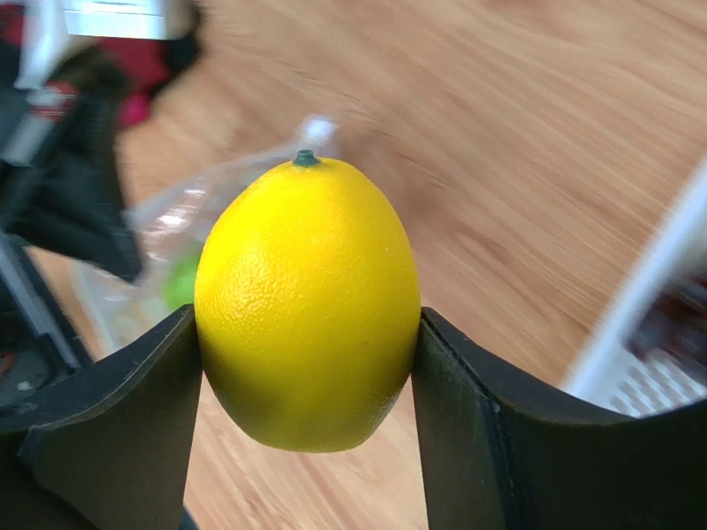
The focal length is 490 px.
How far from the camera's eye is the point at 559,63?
16.39 inches

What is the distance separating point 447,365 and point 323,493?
358 millimetres

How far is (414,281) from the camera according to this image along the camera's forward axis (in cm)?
12.6

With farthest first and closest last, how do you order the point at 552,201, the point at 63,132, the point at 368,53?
the point at 368,53, the point at 552,201, the point at 63,132

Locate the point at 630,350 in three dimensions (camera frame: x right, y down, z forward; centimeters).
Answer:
(17.8, 5.5, 33.3)

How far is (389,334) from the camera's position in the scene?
0.388 ft

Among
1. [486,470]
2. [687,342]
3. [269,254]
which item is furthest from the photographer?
[687,342]

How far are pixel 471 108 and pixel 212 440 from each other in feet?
1.264

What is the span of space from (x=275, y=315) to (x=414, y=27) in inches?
16.85

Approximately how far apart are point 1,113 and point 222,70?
34.8 cm

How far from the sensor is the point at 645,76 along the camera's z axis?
0.396 metres

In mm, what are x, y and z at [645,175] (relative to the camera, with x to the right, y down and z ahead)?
(217, -67, 384)

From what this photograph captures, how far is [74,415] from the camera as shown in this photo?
0.066m

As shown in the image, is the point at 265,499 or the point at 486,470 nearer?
the point at 486,470

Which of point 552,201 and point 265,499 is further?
point 265,499

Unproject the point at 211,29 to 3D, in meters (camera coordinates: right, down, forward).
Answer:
(-0.161, -0.267, 0.533)

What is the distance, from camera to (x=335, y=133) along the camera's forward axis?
46.6 centimetres

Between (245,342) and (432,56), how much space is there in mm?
408

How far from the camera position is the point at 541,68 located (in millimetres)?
420

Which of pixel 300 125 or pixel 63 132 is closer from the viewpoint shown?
pixel 63 132

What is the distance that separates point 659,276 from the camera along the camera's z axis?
299 mm

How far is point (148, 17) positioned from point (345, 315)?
0.168 meters

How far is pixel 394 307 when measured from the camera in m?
0.118
